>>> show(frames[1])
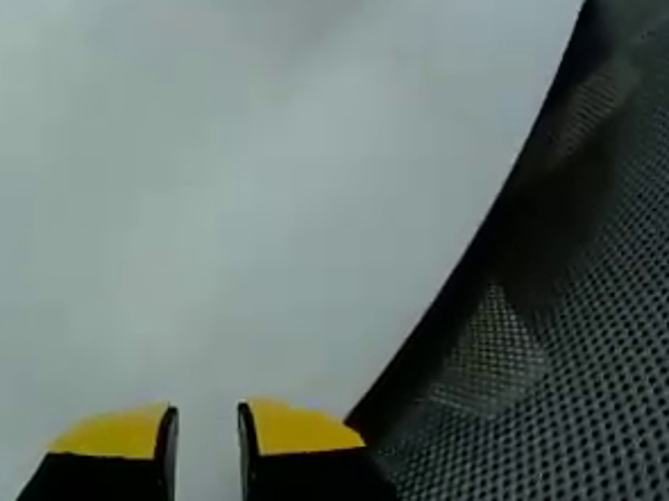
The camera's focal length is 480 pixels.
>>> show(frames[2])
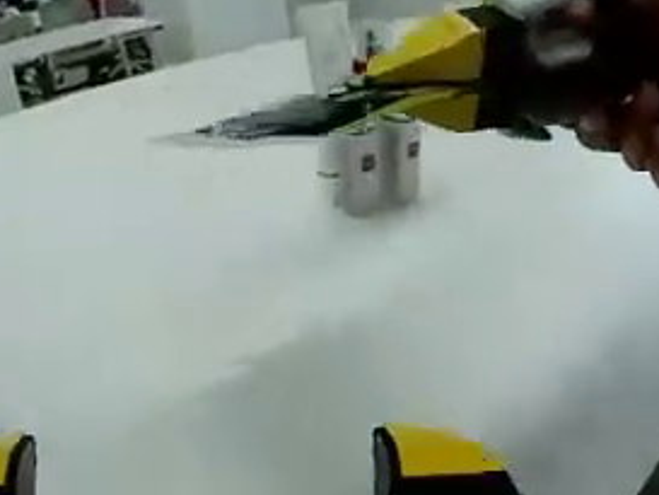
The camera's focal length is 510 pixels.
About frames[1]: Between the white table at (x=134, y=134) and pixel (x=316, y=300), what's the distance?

107 millimeters

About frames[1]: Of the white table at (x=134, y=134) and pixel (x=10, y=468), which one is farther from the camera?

the white table at (x=134, y=134)

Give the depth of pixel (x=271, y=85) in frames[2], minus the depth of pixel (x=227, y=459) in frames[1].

739 millimeters

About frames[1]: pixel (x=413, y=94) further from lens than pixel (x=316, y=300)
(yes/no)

yes

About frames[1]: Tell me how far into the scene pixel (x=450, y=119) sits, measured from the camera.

197 millimeters

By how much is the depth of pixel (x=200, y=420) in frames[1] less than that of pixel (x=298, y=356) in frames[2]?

170 millimeters

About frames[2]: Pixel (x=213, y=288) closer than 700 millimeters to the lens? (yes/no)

yes

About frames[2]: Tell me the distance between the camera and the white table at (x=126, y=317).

350 millimeters

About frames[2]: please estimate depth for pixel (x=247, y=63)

1080 millimeters

